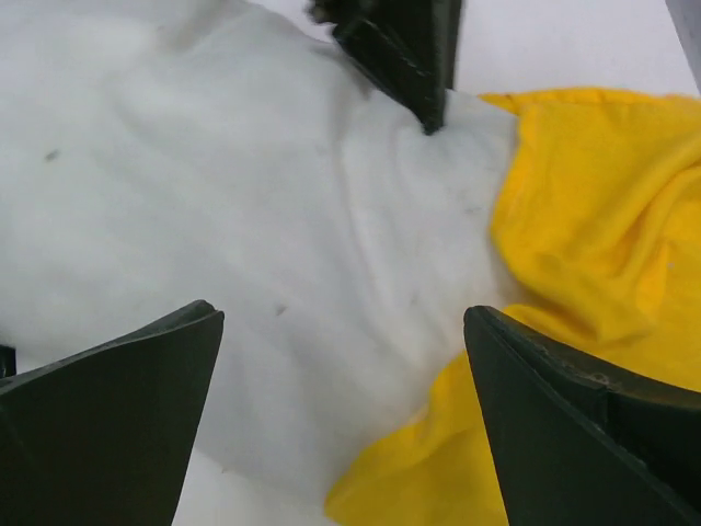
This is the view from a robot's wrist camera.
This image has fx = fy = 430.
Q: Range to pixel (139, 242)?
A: Estimated at 224mm.
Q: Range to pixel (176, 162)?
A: Estimated at 225mm.
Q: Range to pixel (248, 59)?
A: Estimated at 240mm.
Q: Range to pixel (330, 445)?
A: Estimated at 222mm.
